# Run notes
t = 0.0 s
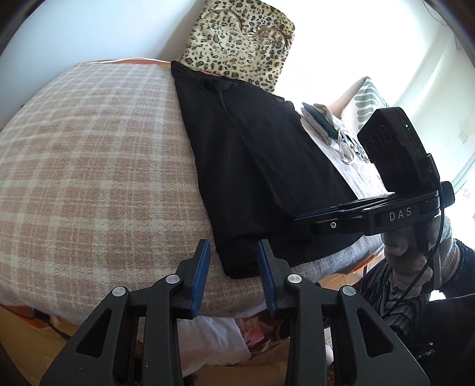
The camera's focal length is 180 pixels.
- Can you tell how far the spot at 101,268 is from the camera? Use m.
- 0.097m
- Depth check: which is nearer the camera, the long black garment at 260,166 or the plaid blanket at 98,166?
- the plaid blanket
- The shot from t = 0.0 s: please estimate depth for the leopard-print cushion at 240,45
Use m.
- 0.466m
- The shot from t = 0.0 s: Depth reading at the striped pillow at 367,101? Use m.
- 0.709m
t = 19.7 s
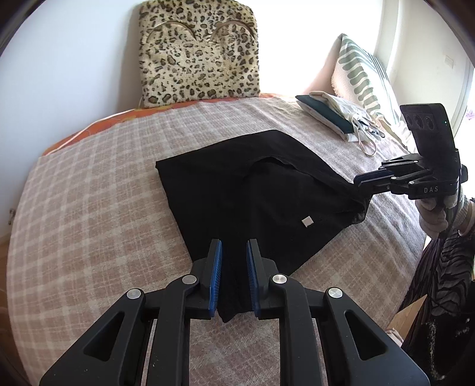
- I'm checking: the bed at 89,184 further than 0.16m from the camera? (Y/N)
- Y
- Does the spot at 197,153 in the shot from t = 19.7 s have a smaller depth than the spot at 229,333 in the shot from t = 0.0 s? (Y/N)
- Y
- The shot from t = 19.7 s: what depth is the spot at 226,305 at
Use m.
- 0.135m
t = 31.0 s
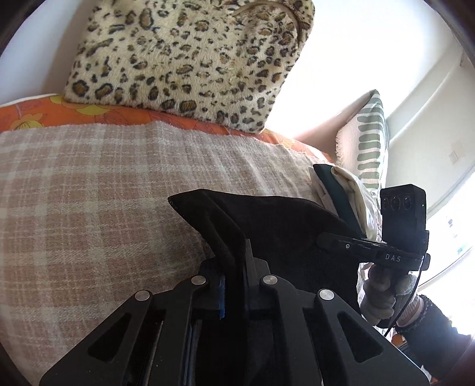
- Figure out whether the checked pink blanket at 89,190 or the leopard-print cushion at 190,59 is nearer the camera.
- the checked pink blanket
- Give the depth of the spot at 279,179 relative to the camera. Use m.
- 0.278m
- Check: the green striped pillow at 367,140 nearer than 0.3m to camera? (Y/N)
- N
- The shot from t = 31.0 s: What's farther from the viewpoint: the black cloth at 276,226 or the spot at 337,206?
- the spot at 337,206
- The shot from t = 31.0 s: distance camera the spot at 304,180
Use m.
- 0.334m
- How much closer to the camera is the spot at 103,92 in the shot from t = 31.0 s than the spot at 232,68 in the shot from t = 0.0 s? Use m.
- 0.347m
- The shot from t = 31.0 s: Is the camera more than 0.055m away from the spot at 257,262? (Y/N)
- Y
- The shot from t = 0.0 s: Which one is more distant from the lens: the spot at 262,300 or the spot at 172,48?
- the spot at 172,48
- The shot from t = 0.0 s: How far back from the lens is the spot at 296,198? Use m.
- 0.227m
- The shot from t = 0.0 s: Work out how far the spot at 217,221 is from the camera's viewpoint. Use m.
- 0.155m
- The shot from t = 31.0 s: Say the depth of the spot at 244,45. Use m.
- 0.219m
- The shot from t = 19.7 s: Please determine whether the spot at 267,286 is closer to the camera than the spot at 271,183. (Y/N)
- Y
